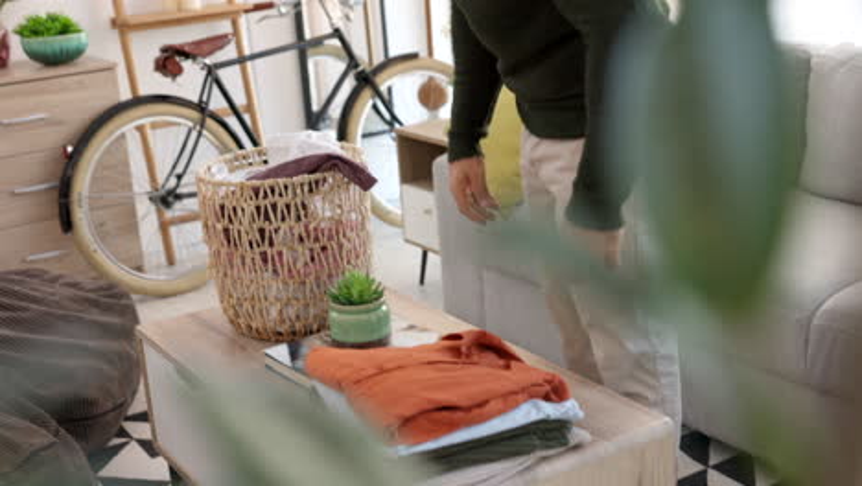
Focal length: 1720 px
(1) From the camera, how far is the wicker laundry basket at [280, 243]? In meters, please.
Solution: Somewhere near 3.588 meters.
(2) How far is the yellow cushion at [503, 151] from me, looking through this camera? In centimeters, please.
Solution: It's about 439.5 centimeters away.
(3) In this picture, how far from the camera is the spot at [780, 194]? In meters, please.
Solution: The spot at [780, 194] sits about 1.355 meters away.
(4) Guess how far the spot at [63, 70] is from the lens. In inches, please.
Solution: Roughly 218.2 inches.
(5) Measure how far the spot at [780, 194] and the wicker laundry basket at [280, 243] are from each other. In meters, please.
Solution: 2.310 meters
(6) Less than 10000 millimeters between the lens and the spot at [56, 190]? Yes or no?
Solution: yes
